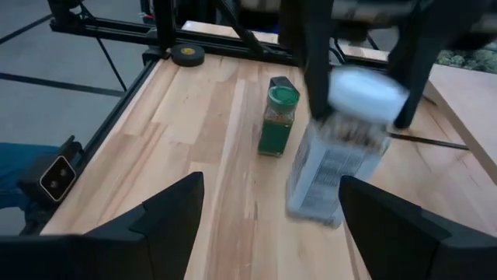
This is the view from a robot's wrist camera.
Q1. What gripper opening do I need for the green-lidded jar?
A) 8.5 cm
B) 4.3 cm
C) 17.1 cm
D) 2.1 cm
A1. B)

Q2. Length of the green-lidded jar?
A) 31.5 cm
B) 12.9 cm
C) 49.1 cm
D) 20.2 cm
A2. B)

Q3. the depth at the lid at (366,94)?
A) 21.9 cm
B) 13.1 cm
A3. B)

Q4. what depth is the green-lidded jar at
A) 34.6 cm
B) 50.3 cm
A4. A)

